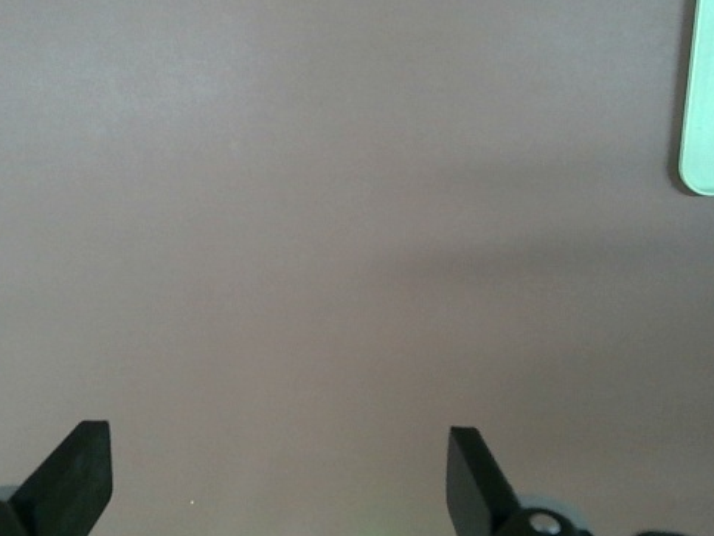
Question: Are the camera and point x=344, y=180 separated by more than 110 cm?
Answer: No.

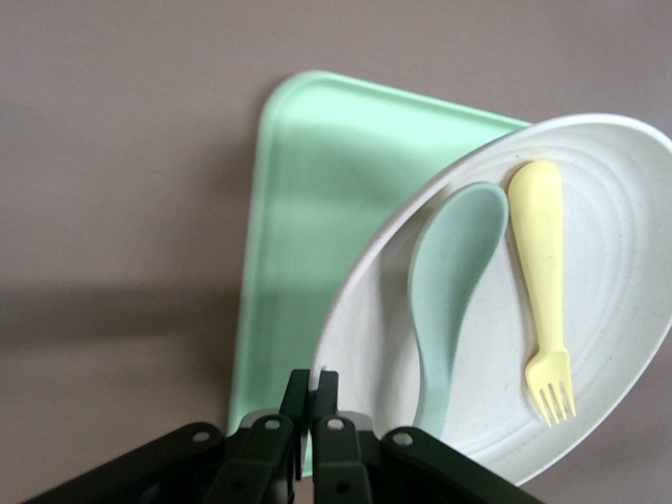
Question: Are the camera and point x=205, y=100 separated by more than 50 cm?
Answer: No.

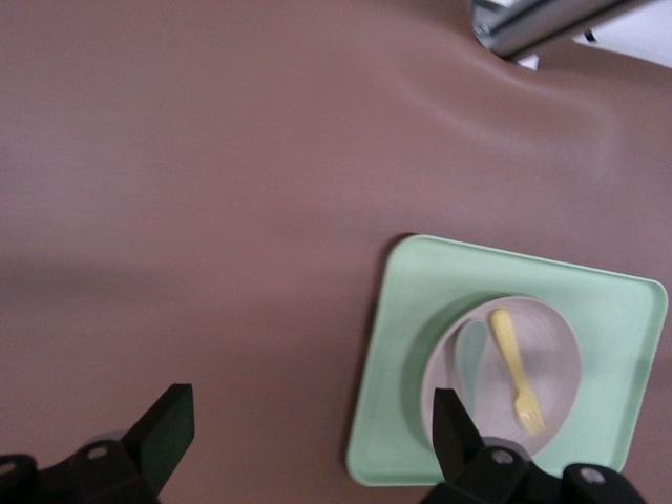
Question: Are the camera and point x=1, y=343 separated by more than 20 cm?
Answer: Yes.

